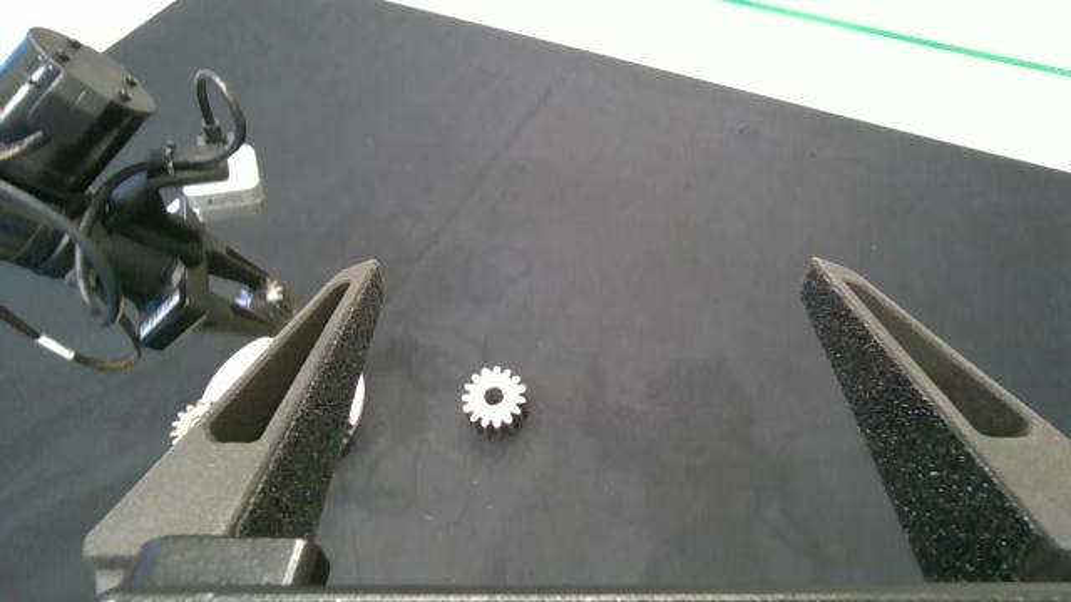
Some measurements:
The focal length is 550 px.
The smaller gear located at (496, 403) appears at a camera distance of 0.452 m.
The width across the smaller gear located at (496, 403) works out to 0.051 m.
